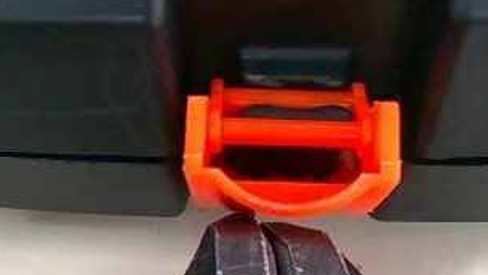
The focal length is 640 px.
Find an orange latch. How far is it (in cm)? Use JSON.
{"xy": [247, 135], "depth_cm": 8.4}
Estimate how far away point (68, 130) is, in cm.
8.7
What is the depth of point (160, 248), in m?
0.121
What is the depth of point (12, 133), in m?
0.089
